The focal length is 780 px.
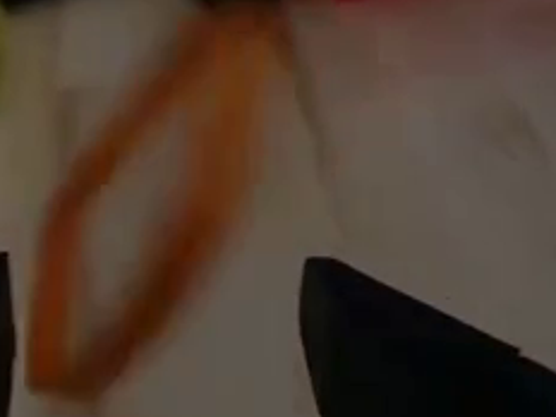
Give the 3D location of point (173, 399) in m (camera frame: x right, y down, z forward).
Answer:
(-0.042, 0.076, 0.314)

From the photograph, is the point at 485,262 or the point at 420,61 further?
the point at 420,61

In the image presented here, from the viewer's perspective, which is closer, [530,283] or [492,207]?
[530,283]

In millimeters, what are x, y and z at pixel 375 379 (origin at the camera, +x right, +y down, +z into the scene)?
(10, 19, 94)

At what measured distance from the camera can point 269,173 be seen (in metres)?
0.38

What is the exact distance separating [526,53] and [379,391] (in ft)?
1.11

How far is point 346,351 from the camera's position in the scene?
100 millimetres

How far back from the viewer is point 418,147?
1.229 feet

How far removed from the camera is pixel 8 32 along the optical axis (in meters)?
0.52

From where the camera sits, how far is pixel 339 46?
17.04 inches

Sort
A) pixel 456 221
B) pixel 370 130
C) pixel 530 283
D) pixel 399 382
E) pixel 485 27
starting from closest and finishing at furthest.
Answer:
pixel 399 382 < pixel 530 283 < pixel 456 221 < pixel 370 130 < pixel 485 27

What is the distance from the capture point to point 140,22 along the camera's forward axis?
0.49m

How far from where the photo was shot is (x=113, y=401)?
31.9 cm

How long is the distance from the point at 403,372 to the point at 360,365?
1.1 centimetres

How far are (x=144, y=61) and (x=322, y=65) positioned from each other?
0.11m

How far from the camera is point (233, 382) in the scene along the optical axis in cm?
31.5

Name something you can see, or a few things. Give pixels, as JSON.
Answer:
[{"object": "orange rubber band", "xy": [149, 204]}]

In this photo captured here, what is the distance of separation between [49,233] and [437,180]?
0.19 m
